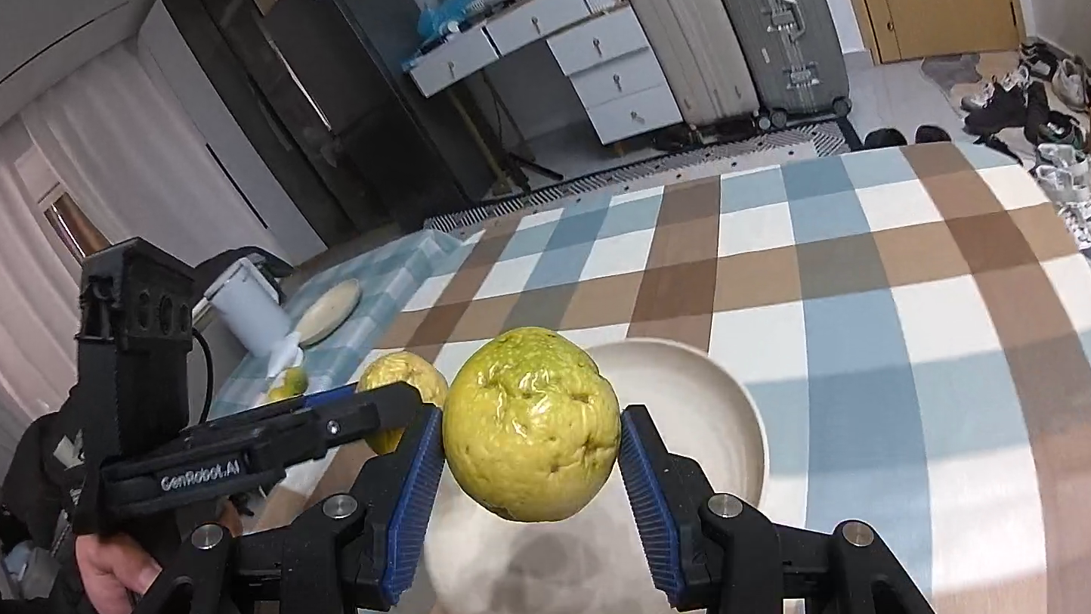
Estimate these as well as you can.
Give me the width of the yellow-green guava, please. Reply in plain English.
About 1.9in.
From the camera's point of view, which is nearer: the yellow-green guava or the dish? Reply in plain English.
Should be the yellow-green guava.
